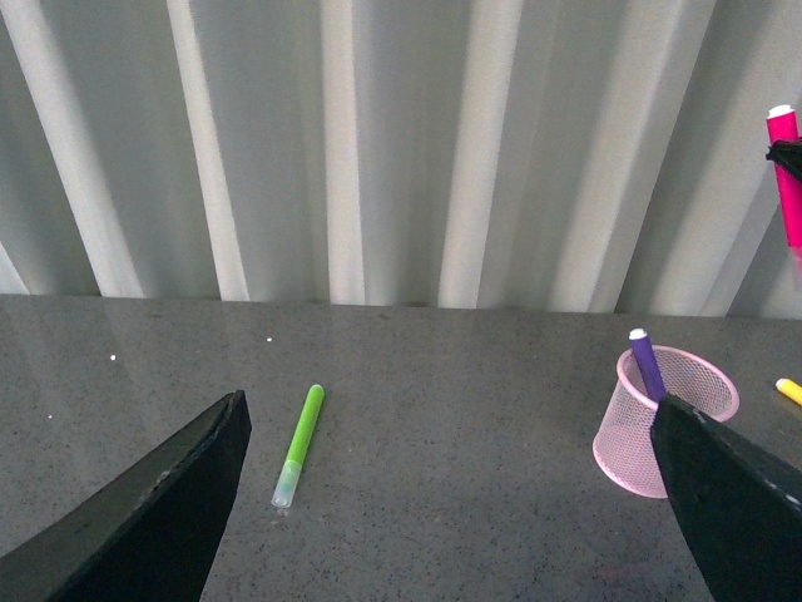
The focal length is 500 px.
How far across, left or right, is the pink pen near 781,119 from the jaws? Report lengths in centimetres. Right by 22 centimetres.
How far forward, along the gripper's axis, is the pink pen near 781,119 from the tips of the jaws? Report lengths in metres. 0.24 metres.
